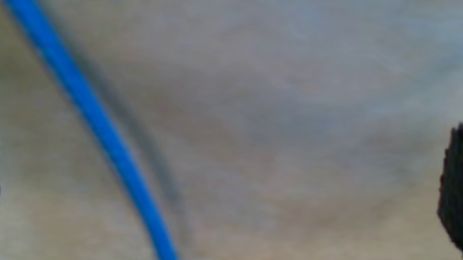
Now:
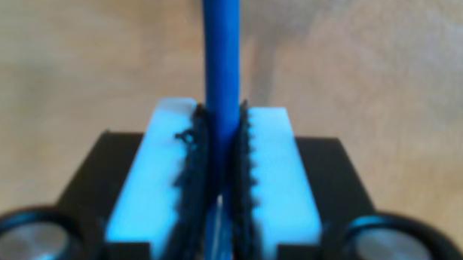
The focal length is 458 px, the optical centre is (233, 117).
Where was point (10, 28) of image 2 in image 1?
out of view
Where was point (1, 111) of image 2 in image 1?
out of view
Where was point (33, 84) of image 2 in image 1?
out of view
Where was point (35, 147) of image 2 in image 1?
out of view
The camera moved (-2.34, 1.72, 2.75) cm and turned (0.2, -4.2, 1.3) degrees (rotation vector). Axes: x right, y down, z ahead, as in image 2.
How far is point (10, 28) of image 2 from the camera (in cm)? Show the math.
In image 1: out of view, so can't triangulate
Estimated depth ≈ 11.7 cm
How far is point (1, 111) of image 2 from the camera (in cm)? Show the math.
In image 1: out of view, so can't triangulate
Estimated depth ≈ 13.1 cm
